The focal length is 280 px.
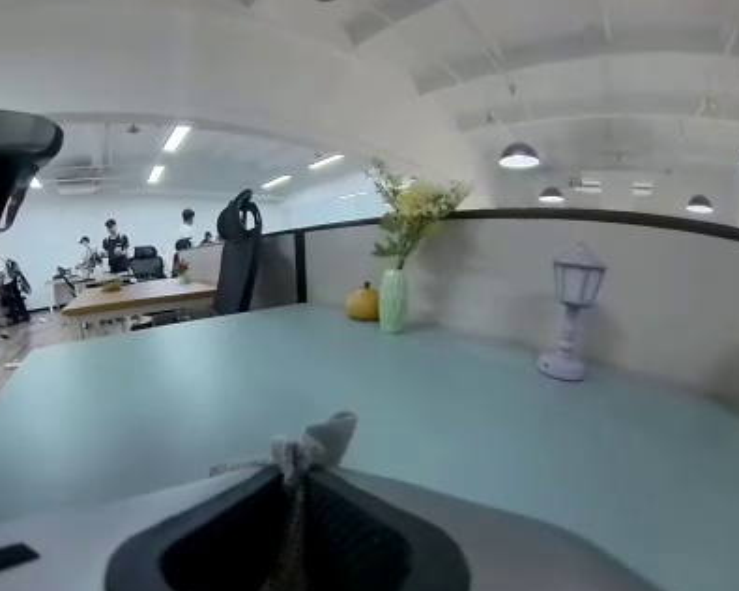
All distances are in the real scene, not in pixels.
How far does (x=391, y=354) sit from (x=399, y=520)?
400 millimetres

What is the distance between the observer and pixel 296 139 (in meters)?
2.719

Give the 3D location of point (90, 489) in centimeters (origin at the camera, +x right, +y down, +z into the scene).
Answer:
(-20.0, 14.5, 11.4)

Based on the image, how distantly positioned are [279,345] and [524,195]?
6748 mm

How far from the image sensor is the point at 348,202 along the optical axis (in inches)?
199.98

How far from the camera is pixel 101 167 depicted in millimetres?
3262

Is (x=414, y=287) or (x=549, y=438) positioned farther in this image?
(x=414, y=287)

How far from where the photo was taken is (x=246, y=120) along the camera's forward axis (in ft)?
7.403

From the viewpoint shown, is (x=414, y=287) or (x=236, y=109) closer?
(x=414, y=287)

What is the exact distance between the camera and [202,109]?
76.15 inches

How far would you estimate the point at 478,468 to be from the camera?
0.675ft

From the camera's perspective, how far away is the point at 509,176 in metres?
5.933

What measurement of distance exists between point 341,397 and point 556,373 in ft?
1.019

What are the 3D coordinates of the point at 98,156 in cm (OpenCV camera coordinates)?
(-422.0, -246.4, 302.9)

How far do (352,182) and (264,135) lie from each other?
2.849 m

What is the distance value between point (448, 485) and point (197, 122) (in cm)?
290.8

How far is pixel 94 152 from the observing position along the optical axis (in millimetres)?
2924

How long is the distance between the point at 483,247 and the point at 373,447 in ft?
1.519

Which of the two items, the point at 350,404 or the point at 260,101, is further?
the point at 260,101

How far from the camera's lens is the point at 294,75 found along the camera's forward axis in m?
2.514

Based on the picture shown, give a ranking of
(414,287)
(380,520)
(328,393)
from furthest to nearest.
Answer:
1. (414,287)
2. (328,393)
3. (380,520)

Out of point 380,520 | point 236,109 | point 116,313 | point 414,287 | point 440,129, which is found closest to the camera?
point 380,520

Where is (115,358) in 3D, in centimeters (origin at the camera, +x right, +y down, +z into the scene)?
(-43.3, 10.3, 35.1)
